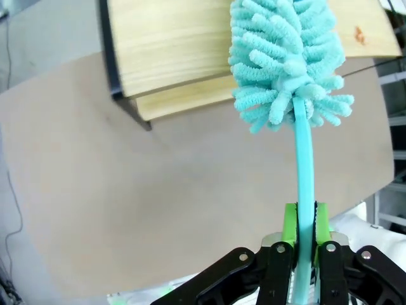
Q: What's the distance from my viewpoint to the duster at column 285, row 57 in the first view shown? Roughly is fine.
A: 131 mm.
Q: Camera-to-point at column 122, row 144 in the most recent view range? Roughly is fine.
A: 449 mm.
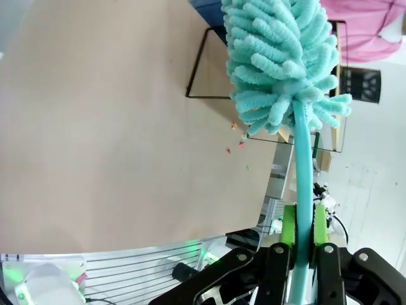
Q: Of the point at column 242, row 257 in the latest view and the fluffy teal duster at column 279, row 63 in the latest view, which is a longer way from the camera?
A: The fluffy teal duster at column 279, row 63 in the latest view.
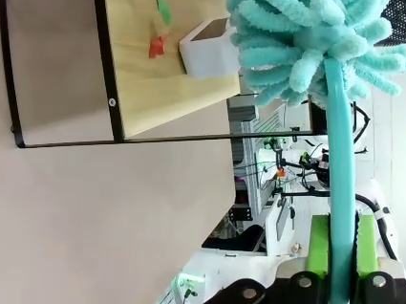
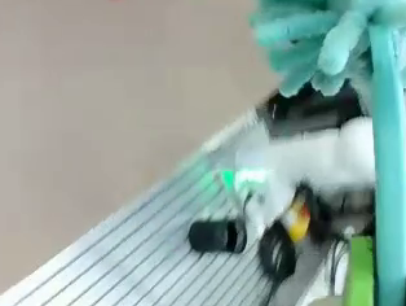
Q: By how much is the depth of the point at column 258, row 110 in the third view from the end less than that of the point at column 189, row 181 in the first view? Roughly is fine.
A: 332 mm.
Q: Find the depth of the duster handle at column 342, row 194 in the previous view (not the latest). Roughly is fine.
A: 119 mm.
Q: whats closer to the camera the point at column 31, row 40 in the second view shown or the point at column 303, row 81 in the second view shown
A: The point at column 303, row 81 in the second view shown.
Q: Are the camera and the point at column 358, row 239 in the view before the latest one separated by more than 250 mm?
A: Nope.
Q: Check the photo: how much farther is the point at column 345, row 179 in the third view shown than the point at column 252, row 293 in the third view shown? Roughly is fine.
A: 23 mm.
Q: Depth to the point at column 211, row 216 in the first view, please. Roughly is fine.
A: 502 mm.
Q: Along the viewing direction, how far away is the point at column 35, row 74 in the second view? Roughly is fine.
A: 260 mm.
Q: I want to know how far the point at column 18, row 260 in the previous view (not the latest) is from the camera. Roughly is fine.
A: 404 mm.
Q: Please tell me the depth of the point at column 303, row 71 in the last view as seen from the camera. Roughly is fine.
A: 155 mm.
